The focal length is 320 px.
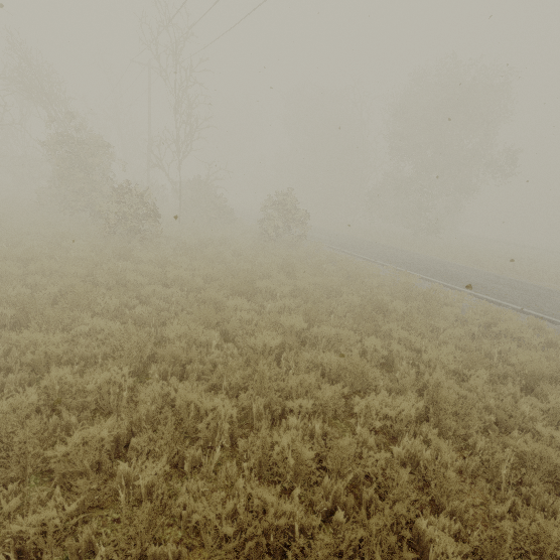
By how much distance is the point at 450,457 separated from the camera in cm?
444

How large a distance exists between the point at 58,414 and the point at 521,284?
19275 mm

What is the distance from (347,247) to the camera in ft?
68.9

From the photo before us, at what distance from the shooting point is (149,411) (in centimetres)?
442

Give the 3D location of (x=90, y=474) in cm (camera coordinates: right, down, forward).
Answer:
(-193, 199, 343)

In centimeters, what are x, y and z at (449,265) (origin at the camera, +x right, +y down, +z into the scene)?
(1025, -90, 1897)

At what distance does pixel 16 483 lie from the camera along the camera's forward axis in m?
3.44

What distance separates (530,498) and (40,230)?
55.8 ft

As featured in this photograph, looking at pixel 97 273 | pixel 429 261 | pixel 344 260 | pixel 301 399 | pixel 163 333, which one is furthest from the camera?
pixel 429 261

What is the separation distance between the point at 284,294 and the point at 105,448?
655 cm

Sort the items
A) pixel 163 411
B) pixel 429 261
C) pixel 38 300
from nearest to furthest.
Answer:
pixel 163 411
pixel 38 300
pixel 429 261

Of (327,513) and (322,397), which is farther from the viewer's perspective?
(322,397)

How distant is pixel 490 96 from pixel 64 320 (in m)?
34.4

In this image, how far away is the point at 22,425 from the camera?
4.10m

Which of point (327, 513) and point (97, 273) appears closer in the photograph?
point (327, 513)

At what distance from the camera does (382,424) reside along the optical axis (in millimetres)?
4825

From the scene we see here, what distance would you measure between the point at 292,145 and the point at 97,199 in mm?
32878

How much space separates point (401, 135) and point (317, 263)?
19.8 meters

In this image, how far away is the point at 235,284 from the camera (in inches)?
373

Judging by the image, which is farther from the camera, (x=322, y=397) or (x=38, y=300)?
(x=38, y=300)

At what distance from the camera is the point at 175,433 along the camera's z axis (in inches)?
150
